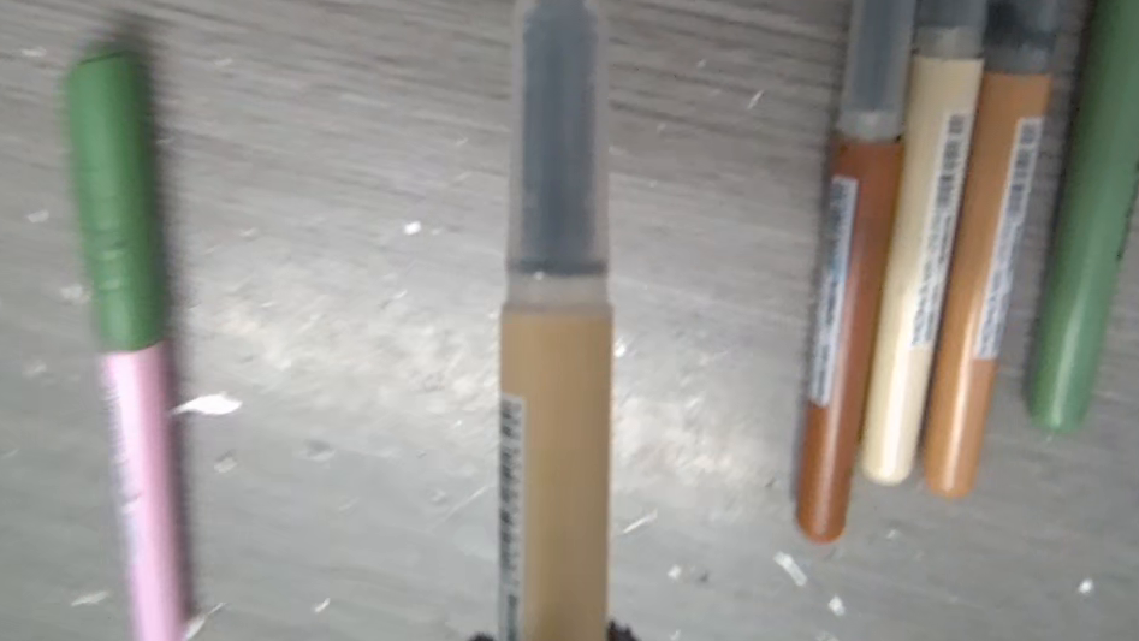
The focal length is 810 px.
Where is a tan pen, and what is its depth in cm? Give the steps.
Pixel: (555, 306)
Edges: (500, 398), (609, 399)
Size in pixels = sqrt((609 - 500)^2 + (399 - 398)^2) = 109 px
Physical size ≈ 1.1 cm
Depth = focal length * physical size / size in pixels = 810 * 1.1 / 109 = 8.2 cm
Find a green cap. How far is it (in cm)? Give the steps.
Pixel: (106, 90)
Edges: (104, 50), (127, 350)
Size in pixels = sqrt((127 - 104)^2 + (350 - 50)^2) = 301 px
Physical size ≈ 5.8 cm
Depth = focal length * physical size / size in pixels = 810 * 5.8 / 301 = 15.6 cm
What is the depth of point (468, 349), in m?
0.175
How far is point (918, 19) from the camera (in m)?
0.141
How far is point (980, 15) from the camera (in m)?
0.138
